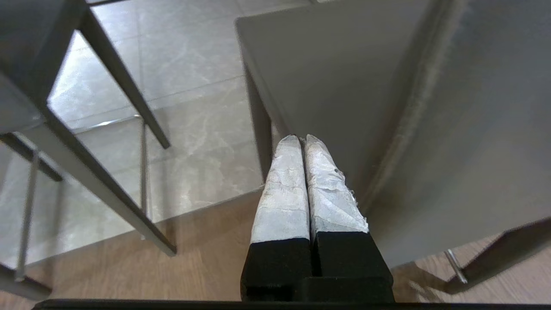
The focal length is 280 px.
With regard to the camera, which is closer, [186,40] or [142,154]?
[142,154]

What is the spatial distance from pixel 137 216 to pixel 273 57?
48.1 cm

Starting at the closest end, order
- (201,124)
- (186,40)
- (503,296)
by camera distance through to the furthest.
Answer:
(503,296) → (201,124) → (186,40)

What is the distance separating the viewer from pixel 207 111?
3.884 feet

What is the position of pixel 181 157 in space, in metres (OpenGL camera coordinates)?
(-0.360, 0.004, -1.043)

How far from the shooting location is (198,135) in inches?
43.48

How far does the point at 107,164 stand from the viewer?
1034 millimetres

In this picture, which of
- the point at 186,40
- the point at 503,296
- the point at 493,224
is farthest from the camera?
the point at 186,40

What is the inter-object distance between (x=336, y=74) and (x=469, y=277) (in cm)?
57.3

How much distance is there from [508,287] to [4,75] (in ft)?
3.670

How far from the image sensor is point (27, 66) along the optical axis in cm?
39.1

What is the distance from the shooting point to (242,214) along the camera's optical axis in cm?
89.0

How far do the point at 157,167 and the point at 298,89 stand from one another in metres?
0.829

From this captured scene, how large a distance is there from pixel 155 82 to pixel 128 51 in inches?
14.37

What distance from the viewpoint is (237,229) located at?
0.862m

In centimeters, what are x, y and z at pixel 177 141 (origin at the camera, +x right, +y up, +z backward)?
(-39.3, 7.0, -109.5)

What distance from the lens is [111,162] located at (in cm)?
104.0

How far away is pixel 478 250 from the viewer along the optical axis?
79.4cm

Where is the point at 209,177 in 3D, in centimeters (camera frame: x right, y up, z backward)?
(-23.8, -6.6, -98.3)

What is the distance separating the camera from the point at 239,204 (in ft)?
2.991

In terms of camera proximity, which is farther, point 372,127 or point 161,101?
point 161,101

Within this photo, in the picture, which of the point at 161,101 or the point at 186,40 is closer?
the point at 161,101

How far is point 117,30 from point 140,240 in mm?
1390
